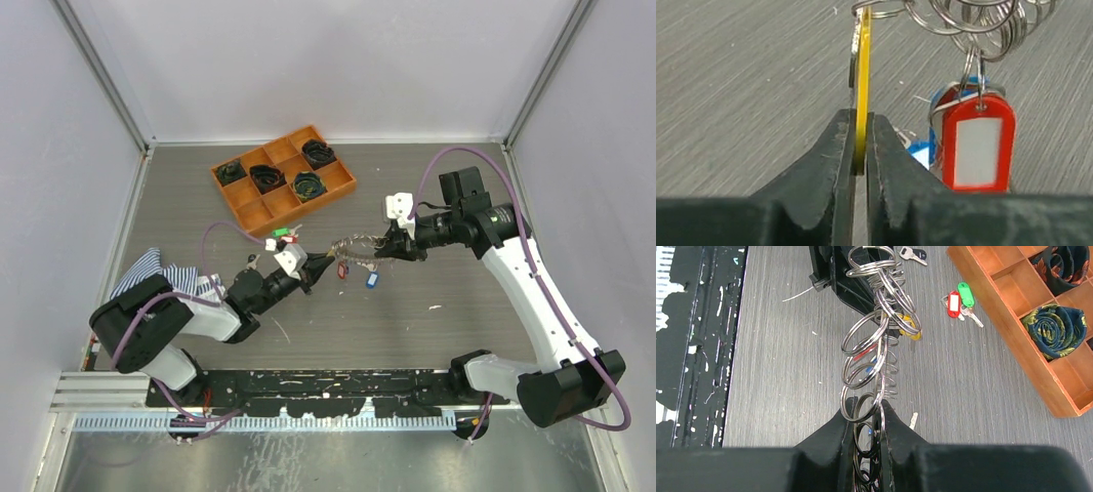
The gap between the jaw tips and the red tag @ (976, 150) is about 38 mm.
